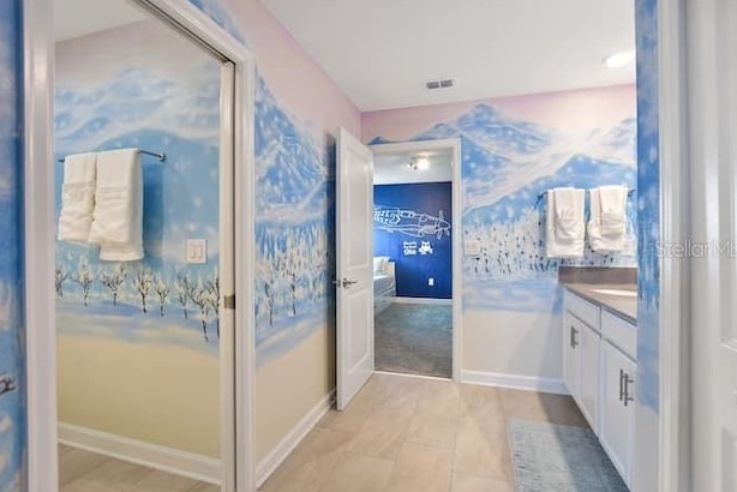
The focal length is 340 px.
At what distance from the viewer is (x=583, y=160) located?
2657 mm

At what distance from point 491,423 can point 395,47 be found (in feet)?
8.17

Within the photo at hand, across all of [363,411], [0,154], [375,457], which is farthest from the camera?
[363,411]

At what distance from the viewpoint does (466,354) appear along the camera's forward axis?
114 inches

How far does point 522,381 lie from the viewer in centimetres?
278

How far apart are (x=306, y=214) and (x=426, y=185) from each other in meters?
4.60

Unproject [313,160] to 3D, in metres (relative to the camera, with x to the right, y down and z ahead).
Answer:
(-0.37, -0.58, 2.30)

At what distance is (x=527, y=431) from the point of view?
2108 mm

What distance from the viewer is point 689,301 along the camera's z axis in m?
0.92

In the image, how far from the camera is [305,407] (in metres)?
2.17

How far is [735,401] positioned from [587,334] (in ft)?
4.49

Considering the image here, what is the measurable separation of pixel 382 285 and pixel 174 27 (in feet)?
16.2

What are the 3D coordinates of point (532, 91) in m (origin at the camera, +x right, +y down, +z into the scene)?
(1.31, -1.23, 2.70)

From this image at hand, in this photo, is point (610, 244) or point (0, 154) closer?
point (0, 154)

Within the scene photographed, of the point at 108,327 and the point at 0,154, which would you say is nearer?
the point at 0,154

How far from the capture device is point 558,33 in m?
1.94

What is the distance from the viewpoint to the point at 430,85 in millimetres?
2614

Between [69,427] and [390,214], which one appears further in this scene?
[390,214]

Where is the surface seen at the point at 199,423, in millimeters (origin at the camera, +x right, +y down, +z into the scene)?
(-878, 922, 1772)

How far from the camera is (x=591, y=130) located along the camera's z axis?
264cm

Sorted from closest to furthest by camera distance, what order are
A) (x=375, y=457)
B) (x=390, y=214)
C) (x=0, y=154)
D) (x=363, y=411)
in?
(x=0, y=154), (x=375, y=457), (x=363, y=411), (x=390, y=214)

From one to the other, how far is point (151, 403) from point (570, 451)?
233 centimetres

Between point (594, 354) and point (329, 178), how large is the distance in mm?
2032
